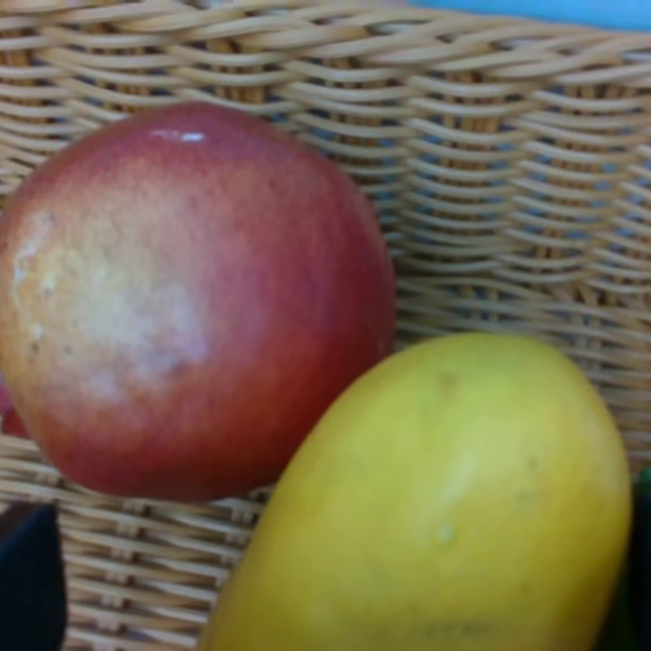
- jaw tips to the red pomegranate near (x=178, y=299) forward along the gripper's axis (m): 0.026
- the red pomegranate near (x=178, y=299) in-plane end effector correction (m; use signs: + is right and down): [-0.025, -0.027]
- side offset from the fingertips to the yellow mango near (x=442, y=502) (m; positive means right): 0.012
